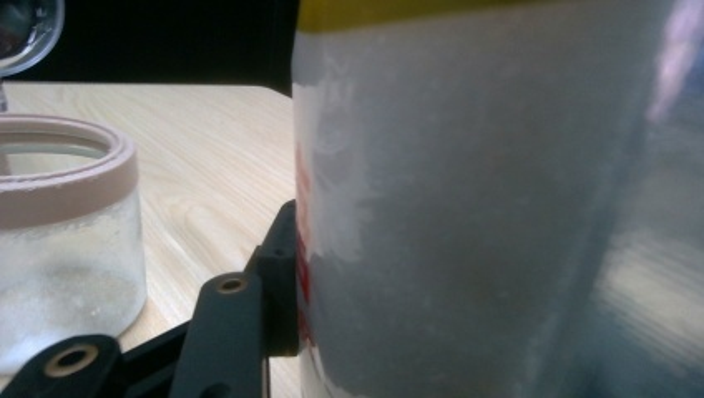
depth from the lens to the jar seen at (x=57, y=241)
13.5 centimeters
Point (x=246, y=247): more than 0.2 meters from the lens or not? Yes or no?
yes
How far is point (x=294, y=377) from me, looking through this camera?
18.1 centimeters
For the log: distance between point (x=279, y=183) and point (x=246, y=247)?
11.5 centimeters
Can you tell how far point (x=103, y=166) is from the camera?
14.1 centimeters
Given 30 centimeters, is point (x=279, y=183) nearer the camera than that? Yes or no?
no
